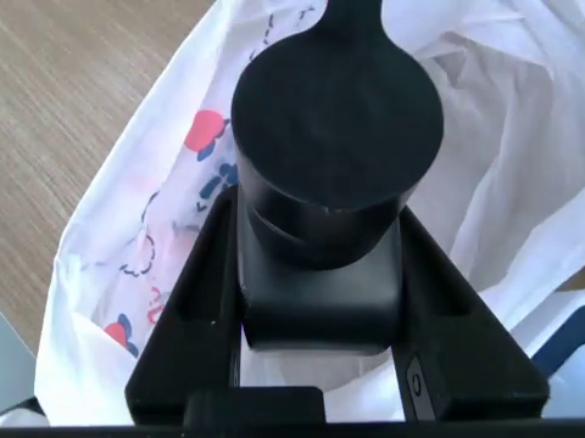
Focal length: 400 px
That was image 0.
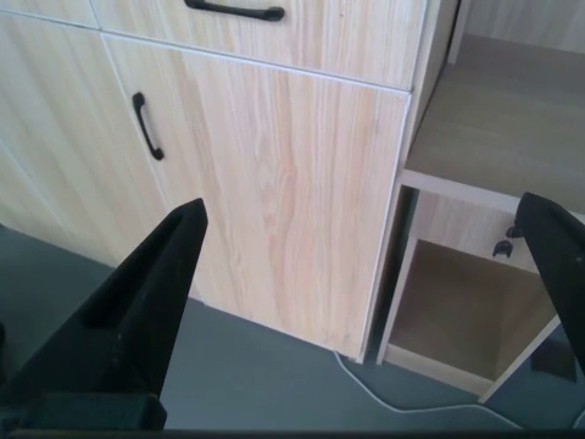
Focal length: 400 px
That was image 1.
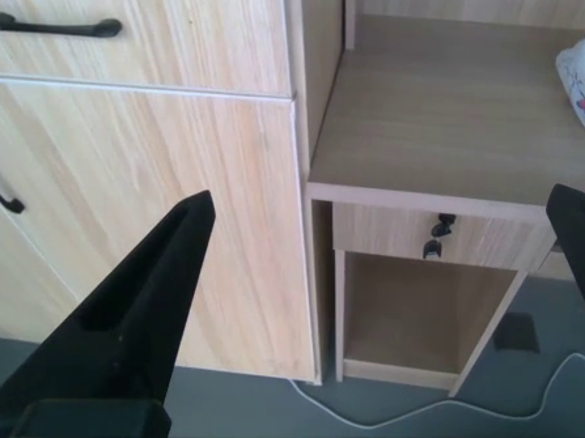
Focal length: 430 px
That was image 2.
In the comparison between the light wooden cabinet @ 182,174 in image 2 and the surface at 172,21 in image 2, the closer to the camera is the surface at 172,21 in image 2.
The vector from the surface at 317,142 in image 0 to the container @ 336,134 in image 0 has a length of 0.003 m.
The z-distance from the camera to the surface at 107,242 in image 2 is 0.718 m.
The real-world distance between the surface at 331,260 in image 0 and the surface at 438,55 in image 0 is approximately 0.238 m.
